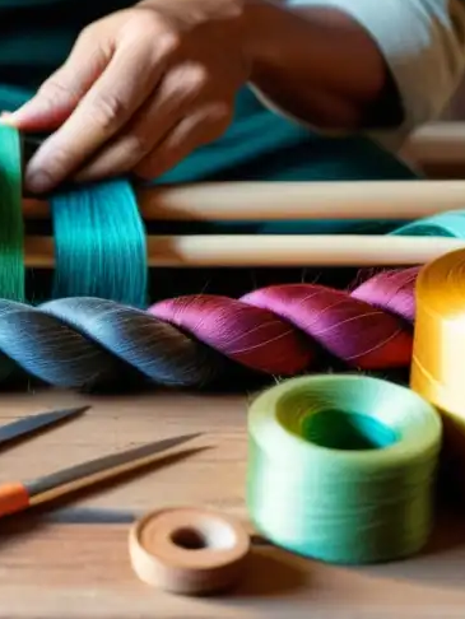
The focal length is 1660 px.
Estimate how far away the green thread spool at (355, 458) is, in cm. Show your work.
Edges: (246, 466), (438, 466)
Real size ≈ 10.2 cm
Size in pixels = 438 − 246 = 192 px
Distance = focal length × real size / size in pixels = 1660 × 10.2 / 192 = 88.2 cm
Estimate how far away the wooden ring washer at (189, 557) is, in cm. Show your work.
Edges: (128, 550), (250, 550)
Real size ≈ 6.3 cm
Size in pixels = 250 − 128 = 122 px
Distance = focal length × real size / size in pixels = 1660 × 6.3 / 122 = 85.7 cm
